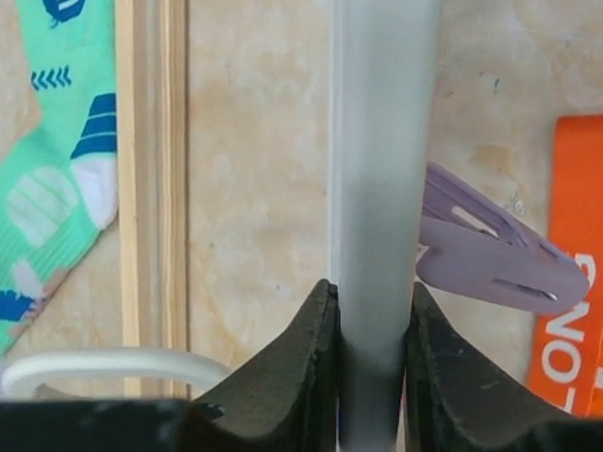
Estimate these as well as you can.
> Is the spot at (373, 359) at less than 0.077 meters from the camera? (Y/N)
N
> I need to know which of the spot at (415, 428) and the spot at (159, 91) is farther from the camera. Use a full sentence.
Of the spot at (415, 428) and the spot at (159, 91), the camera is farther from the spot at (159, 91).
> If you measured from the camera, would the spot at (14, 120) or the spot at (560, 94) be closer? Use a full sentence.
For the spot at (14, 120) versus the spot at (560, 94), closer to the camera is the spot at (560, 94).
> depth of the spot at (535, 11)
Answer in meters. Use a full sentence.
The spot at (535, 11) lies at roughly 0.26 meters from the camera.
